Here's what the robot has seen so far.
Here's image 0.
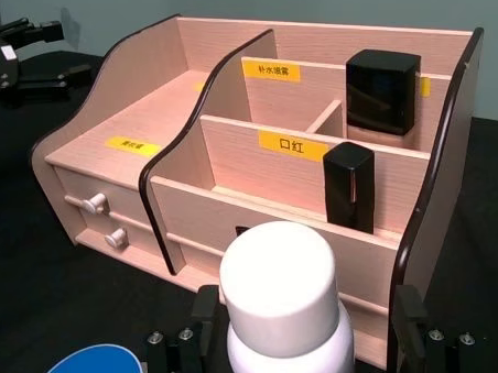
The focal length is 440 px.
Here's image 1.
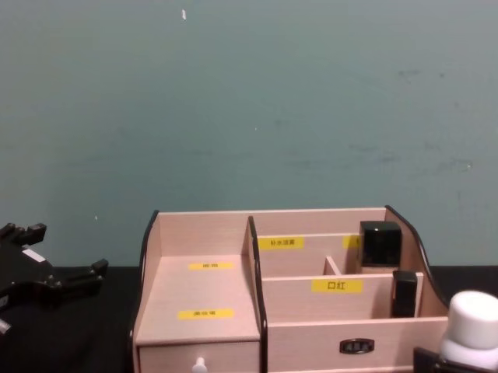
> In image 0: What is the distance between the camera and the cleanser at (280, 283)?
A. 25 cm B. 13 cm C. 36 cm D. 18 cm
B
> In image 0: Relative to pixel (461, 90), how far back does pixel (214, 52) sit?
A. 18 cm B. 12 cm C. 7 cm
A
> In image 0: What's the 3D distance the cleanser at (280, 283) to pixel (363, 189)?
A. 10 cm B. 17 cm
A
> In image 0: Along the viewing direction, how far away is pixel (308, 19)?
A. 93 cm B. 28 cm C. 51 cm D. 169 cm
C
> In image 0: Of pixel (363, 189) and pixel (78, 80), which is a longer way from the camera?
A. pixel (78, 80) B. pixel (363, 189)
A
